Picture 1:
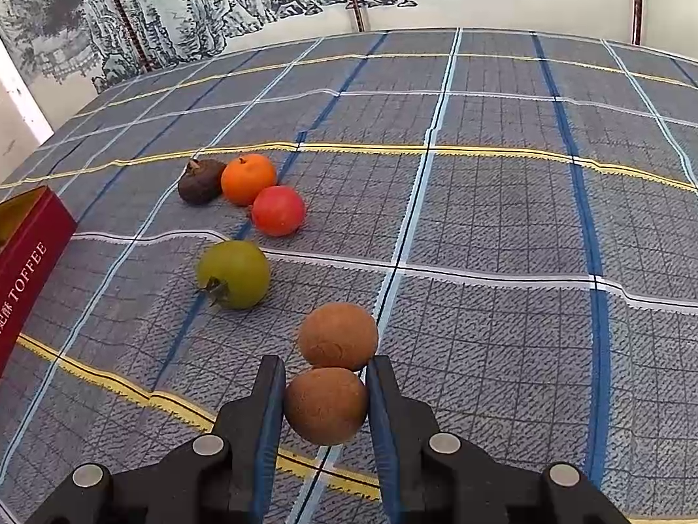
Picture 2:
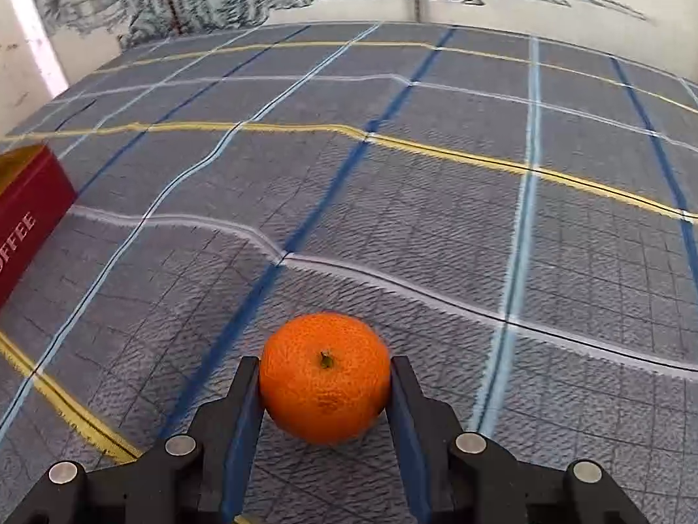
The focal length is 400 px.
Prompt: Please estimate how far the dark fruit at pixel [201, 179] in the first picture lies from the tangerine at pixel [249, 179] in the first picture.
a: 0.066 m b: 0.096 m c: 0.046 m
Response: c: 0.046 m

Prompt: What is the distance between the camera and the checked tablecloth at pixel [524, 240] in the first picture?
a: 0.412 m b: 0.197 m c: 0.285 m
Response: b: 0.197 m

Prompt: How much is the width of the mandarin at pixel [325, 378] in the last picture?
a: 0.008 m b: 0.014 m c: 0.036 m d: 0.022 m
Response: c: 0.036 m

